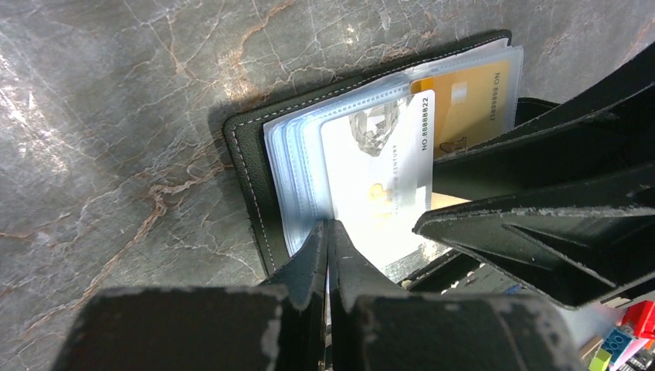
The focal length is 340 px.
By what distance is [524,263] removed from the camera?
0.152 meters

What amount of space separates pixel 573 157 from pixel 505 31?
0.077 meters

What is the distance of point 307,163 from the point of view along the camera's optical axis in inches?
5.15

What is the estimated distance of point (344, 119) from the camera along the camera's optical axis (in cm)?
13.0

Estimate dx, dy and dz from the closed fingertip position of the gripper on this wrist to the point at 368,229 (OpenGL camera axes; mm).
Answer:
(19, -2, -12)

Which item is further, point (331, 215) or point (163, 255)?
point (331, 215)

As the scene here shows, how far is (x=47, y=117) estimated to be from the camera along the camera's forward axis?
3.62 inches

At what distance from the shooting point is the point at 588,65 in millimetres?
238

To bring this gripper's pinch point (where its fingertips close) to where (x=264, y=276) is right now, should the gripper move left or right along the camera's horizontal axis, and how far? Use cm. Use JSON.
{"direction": "left", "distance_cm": 2.9}

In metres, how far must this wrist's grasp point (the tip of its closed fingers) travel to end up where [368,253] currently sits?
0.031

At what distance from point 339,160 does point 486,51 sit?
0.322 feet

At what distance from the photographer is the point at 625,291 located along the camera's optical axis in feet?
0.465

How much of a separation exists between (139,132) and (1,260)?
2.13 inches

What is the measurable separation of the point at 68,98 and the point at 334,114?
82 mm

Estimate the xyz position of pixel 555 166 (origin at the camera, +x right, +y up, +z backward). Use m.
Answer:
(0.099, 0.009, -0.148)

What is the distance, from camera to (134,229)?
4.53 inches

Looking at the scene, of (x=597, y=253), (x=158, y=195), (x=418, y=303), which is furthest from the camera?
(x=597, y=253)

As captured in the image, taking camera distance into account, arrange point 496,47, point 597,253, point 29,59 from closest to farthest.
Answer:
1. point 29,59
2. point 597,253
3. point 496,47

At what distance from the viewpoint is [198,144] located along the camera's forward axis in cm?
11.6

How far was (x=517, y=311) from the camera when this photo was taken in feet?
0.105

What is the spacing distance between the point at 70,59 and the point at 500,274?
314 millimetres

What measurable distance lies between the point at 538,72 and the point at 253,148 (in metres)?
0.189

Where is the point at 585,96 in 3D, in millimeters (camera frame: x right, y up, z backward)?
(108, 39, -141)

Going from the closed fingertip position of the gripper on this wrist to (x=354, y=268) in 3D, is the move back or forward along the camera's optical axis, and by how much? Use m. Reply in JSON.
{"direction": "back", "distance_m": 0.058}

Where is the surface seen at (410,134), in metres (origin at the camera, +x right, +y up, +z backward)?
(0.034, 0.024, -0.149)

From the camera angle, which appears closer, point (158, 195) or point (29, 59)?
point (29, 59)

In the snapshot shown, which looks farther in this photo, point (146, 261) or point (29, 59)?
point (146, 261)
